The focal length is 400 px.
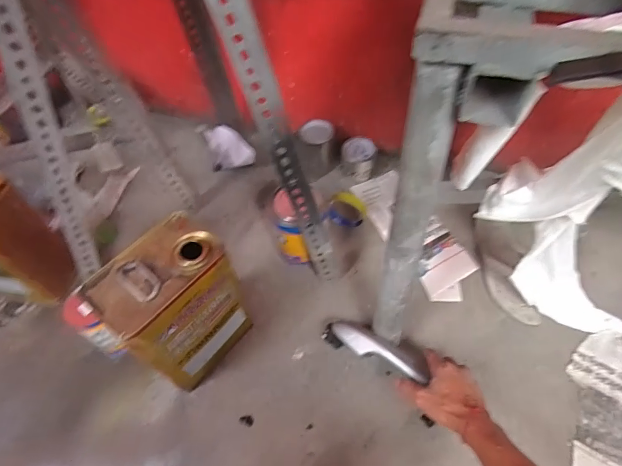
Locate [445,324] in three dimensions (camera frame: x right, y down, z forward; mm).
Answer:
(239, 163, 719)

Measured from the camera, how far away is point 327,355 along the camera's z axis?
689 millimetres

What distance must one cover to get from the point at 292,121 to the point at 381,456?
27.05 inches

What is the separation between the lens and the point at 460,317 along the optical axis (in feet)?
2.371

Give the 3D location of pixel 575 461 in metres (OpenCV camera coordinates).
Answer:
(0.386, 0.334, 0.591)

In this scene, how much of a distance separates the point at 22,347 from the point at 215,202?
441mm

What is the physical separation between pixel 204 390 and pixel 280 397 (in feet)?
0.407

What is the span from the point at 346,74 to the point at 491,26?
0.512 meters

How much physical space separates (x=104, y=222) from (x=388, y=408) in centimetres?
66.9

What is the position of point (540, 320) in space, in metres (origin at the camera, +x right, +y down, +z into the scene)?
(0.405, 0.154, 0.716)

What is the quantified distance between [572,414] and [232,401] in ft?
1.749

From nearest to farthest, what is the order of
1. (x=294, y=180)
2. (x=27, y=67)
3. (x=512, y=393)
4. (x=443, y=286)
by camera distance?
1. (x=27, y=67)
2. (x=294, y=180)
3. (x=512, y=393)
4. (x=443, y=286)

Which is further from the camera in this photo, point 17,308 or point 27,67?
point 17,308

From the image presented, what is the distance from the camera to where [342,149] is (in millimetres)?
909

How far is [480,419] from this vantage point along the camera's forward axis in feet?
1.556

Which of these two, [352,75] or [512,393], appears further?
[352,75]

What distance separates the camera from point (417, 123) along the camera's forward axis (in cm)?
41.8

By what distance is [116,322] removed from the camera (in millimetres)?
476

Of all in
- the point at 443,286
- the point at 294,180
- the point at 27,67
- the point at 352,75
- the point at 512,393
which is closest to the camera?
the point at 27,67

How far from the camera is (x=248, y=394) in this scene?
65.6cm

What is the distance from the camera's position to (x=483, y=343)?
69.5 cm

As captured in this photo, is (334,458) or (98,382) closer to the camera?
(334,458)

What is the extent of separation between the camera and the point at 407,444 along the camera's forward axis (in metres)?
0.609
